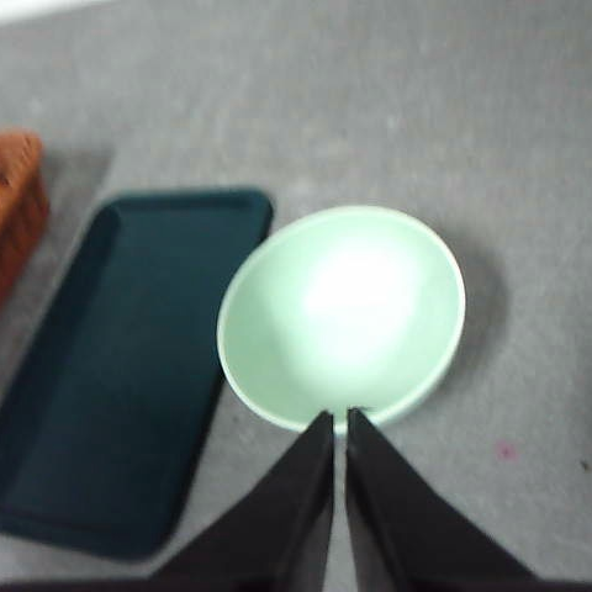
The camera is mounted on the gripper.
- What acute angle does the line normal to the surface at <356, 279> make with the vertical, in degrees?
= 53
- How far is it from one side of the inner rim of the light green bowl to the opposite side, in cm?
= 13.1
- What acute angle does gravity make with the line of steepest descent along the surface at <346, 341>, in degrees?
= 88
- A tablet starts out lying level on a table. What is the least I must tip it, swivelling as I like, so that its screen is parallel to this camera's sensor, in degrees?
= 37
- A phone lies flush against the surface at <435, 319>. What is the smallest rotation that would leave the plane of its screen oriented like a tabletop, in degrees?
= 57
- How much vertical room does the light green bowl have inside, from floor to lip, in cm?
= 5.4
